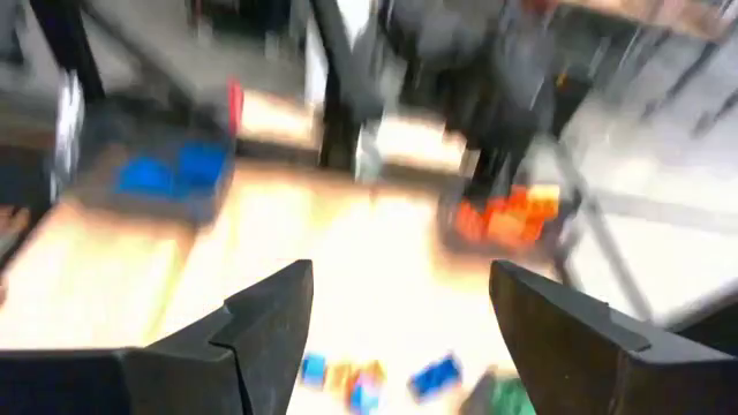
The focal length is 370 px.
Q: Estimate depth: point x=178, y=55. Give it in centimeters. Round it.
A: 224 centimeters
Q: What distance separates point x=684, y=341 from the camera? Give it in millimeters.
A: 62 millimeters
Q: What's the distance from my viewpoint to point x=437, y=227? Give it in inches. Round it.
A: 24 inches
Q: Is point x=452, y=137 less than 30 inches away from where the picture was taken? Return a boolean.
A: true
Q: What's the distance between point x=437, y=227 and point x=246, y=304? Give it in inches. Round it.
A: 22 inches
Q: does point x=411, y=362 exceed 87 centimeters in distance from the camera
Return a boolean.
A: false
